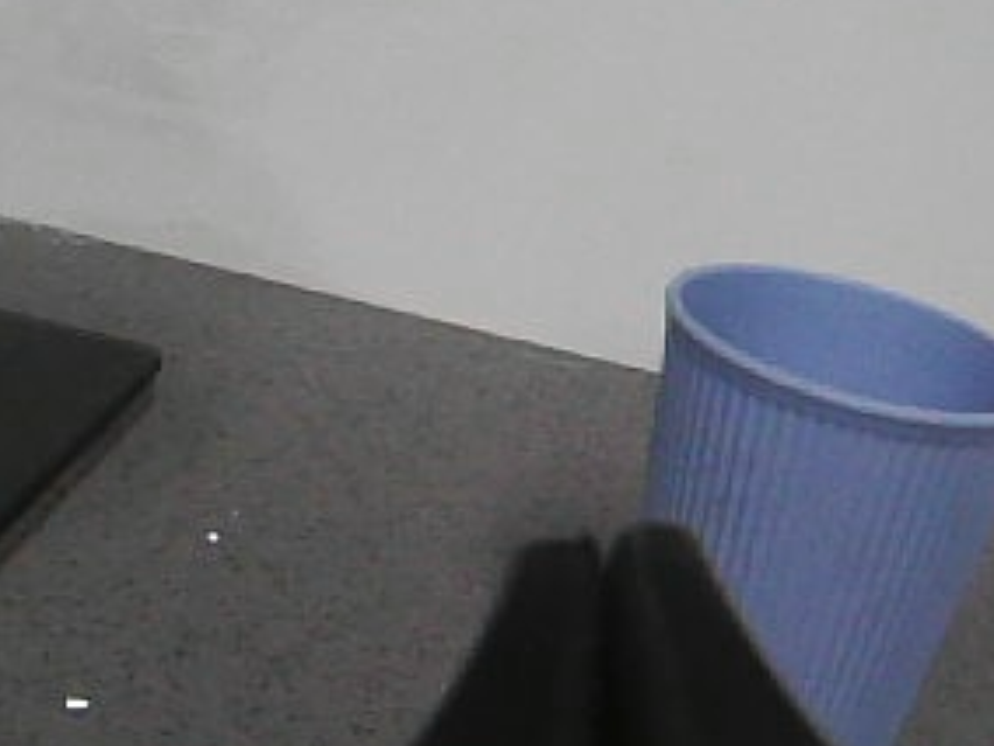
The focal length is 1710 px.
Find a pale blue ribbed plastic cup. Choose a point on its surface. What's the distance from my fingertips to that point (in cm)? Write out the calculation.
Where the fingertips would meet: pixel (632, 660), depth ≈ 11.7 cm
Pale blue ribbed plastic cup: pixel (845, 506), depth ≈ 33.8 cm
Forward = object depth - fingertip depth = 33.8 - 11.7 = 22.1 cm
Right of the fingertips ≈ 4.3 cm
Down from the fingertips ≈ 3.0 cm
Distance = sqrt(forward^2 + right^2 + down^2) = sqrt(22.1^2 + 4.3^2 + 3.0^2) = 22.7 cm
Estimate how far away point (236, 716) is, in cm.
36.4
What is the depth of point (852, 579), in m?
0.345
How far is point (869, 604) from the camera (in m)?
0.348
